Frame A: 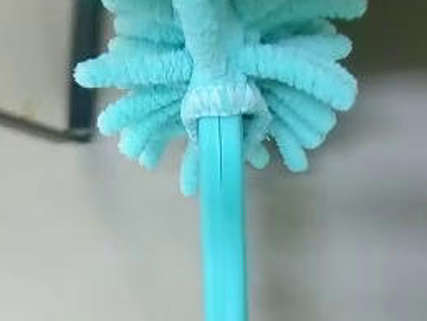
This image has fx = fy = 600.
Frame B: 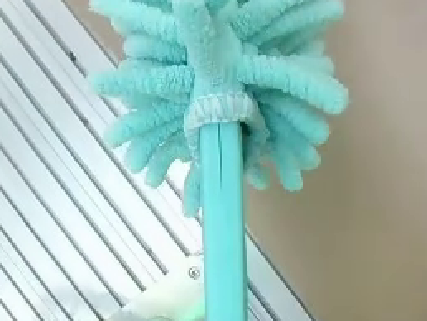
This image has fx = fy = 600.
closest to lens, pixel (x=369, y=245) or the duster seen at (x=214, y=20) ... The duster seen at (x=214, y=20).
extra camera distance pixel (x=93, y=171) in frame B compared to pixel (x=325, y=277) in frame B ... 170 mm.
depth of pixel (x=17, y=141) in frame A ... 253 mm.
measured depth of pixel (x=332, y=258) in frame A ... 194 mm.
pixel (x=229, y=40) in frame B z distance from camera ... 134 mm.
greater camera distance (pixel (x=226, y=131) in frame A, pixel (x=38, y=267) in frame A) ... Pixel (x=38, y=267) in frame A.
